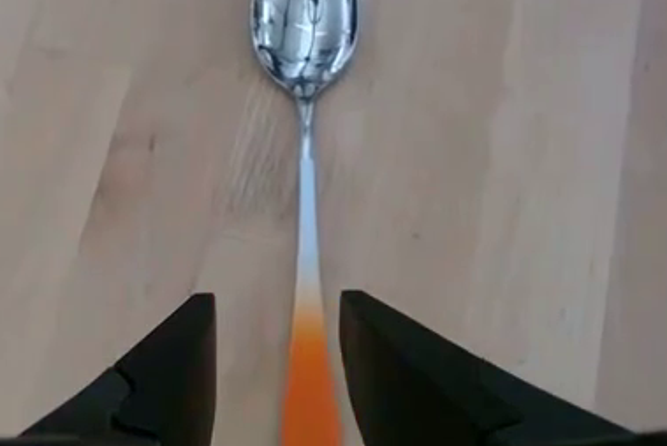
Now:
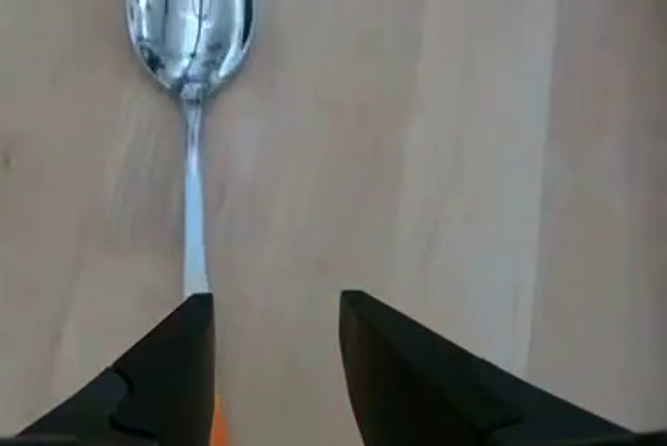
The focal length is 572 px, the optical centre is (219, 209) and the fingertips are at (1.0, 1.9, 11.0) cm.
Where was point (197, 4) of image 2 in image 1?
[312, 17]
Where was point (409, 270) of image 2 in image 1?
[491, 249]
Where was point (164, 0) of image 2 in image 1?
[284, 15]
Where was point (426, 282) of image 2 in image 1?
[506, 261]
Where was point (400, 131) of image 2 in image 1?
[487, 121]
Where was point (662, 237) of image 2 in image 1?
out of view
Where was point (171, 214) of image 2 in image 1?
[287, 193]
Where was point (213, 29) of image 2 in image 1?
[325, 36]
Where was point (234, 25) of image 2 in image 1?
[342, 34]
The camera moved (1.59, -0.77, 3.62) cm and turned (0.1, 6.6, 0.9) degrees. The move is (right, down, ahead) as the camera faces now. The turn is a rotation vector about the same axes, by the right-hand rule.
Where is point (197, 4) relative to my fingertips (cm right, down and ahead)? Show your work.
Match in image 1: (312, 17)
Lens distortion: small
Corrected for the turn = (312, 17) rotated by (-0.1, -6.6, -0.9) degrees = (242, 19)
Disparity in x = 242 − 197 = 45 px
Pixels from centre = 242 − 219 = 23 px
Depth = (focal length × move right − pixels from centre × move ahead) ÷ disparity = (572 × 1.59 − 23 × 3.62) ÷ 45 = (909.48 − 83.26) ÷ 45 = 826.22 ÷ 45 = 18.4 cm
Right of the camera = (x − centre x) × depth ÷ focal length = (197 − 219) × 18.4 ÷ 572 = -0.7 cm
Down from the camera = (y − centre y) × depth ÷ focal length = (4 − 209) × 18.4 ÷ 572 = -6.6 cm
Offset = (right, down, depth) − fingertips = (-0.7, -6.6, 18.4) − (1.0, 1.9, 11.0) = (-1.7, -8.5, 7.4) cm
Between the fingers? no
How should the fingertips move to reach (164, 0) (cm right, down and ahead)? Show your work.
Match in image 1: (284, 15)
Lens distortion: small
Corrected for the turn = (284, 15) rotated by (-0.1, -6.6, -0.9) degrees = (215, 17)
Disparity in x = 215 − 164 = 51 px
Pixels from centre = 215 − 219 = -4 px
Depth = (focal length × move right − pixels from centre × move ahead) ÷ disparity = (572 × 1.59 − (-4) × 3.62) ÷ 51 = (909.48 − (-14.48)) ÷ 51 = 923.96 ÷ 51 = 18.1 cm
Right of the camera = (x − centre x) × depth ÷ focal length = (164 − 219) × 18.1 ÷ 572 = -1.7 cm
Down from the camera = (y − centre y) × depth ÷ focal length = (0 − 209) × 18.1 ÷ 572 = -6.6 cm
Offset = (right, down, depth) − fingertips = (-1.7, -6.6, 18.1) − (1.0, 1.9, 11.0) = (-2.7, -8.5, 7.1) cm
Between the fingers? no
